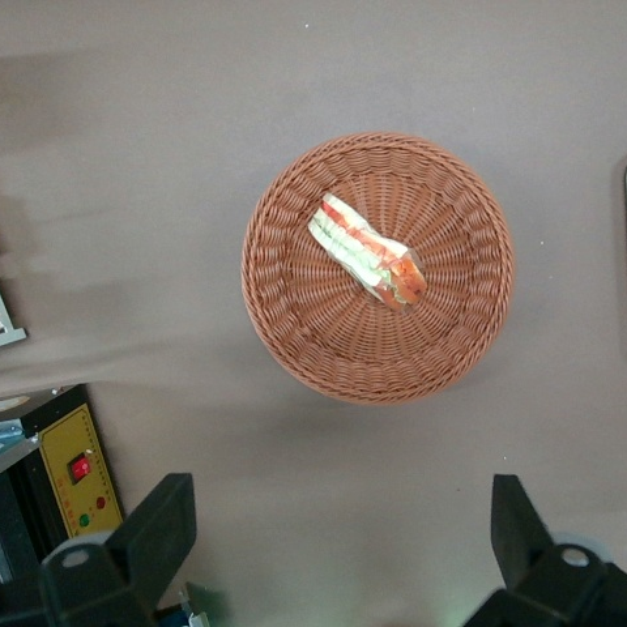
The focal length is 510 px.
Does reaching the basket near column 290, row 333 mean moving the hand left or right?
left

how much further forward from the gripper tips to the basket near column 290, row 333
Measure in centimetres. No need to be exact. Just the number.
41

